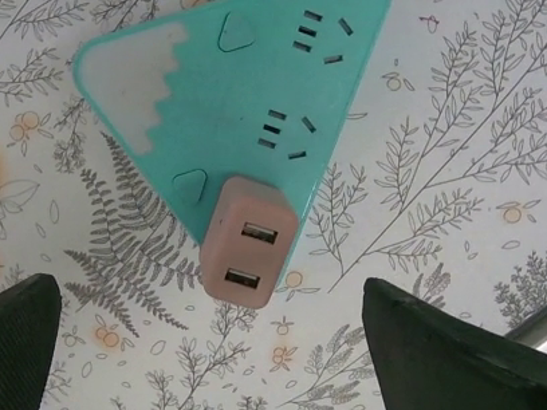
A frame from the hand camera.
Should the gripper move to the right or to the left in order to line up with the pink plug at (240, 244)? right
moving the gripper right: does that increase its distance from the teal socket at (236, 86)? (Y/N) N.
Assuming the pink plug at (240, 244) stays put, should the teal socket at (236, 86) be carried down or up in the picture to reach it? down
Would a 9 inches advance along the gripper axis move the fingertips beyond the level of the teal socket at (236, 86)? (Y/N) Y.
